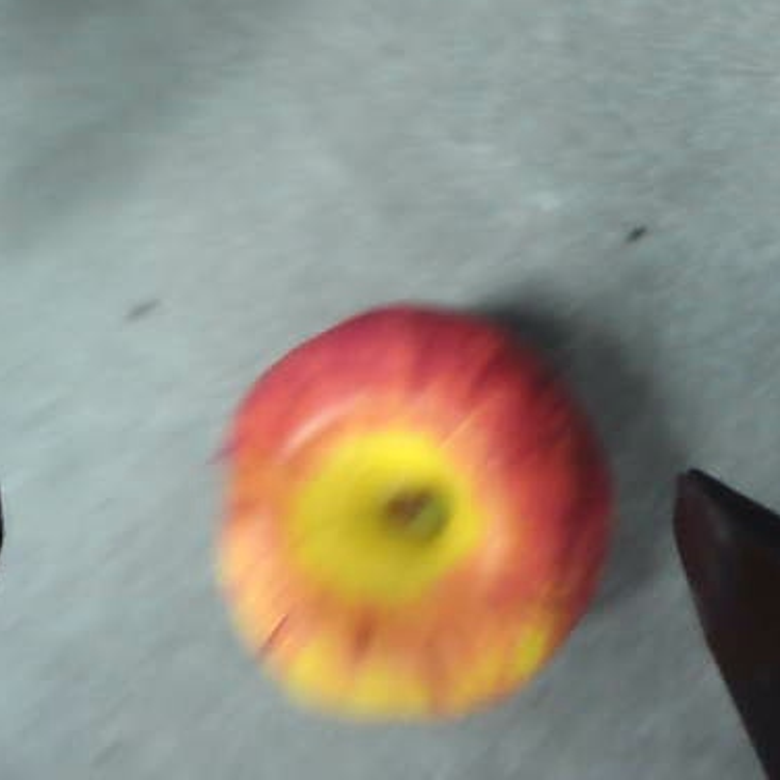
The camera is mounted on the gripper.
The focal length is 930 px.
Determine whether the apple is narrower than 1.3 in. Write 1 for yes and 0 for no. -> 0
